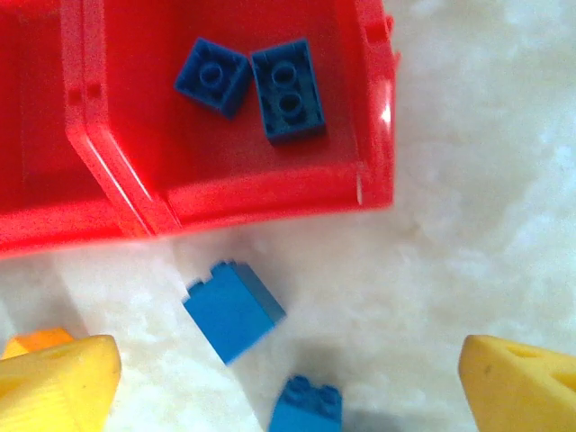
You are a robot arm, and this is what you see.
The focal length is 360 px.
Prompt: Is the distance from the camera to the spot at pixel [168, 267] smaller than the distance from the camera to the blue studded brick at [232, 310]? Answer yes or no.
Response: No.

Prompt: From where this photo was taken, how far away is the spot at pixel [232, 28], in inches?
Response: 8.6 in.

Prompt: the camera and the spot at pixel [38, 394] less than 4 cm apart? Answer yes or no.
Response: No.

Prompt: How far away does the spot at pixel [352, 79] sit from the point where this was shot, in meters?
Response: 0.193 m.

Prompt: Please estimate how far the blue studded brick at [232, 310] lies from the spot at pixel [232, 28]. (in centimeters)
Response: 17.0 cm.

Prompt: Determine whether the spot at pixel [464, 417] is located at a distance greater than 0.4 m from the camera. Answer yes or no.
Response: No.

